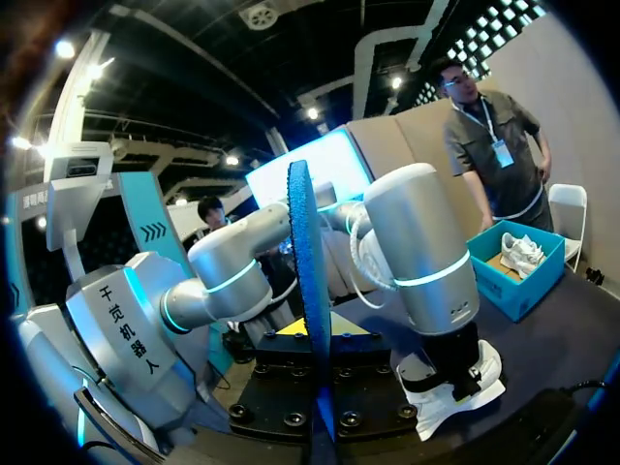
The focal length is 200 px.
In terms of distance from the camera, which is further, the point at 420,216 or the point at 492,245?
the point at 492,245

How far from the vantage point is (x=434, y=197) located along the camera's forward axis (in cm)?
17.4

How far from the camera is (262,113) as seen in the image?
13.386ft

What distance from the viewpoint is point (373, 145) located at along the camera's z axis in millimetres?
1856

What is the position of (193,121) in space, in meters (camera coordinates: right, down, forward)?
(-2.716, -2.426, 3.078)

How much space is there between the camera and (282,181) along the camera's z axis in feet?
5.960

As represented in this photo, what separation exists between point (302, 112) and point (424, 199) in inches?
220.67

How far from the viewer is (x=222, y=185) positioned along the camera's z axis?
5.114 meters

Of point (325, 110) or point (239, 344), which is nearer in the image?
point (239, 344)

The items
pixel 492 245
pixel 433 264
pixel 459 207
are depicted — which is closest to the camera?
pixel 433 264

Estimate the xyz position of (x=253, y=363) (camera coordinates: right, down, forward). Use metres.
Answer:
(-0.828, 1.473, 1.963)

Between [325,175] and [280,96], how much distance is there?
3485 millimetres

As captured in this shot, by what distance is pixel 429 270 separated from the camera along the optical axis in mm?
176

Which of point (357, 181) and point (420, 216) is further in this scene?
point (357, 181)

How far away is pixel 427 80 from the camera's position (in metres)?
3.621

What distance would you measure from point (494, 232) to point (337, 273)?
1.938 m

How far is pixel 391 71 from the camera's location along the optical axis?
3.650 meters

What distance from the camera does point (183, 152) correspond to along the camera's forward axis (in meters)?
3.646

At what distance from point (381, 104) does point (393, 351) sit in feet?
19.679

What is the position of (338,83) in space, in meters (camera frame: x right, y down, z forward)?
(0.354, -3.742, 3.900)

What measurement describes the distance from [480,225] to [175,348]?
2.891 metres

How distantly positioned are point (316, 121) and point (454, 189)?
436.6cm

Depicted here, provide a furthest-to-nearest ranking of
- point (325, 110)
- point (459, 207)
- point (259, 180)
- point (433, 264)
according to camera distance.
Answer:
point (325, 110), point (459, 207), point (259, 180), point (433, 264)
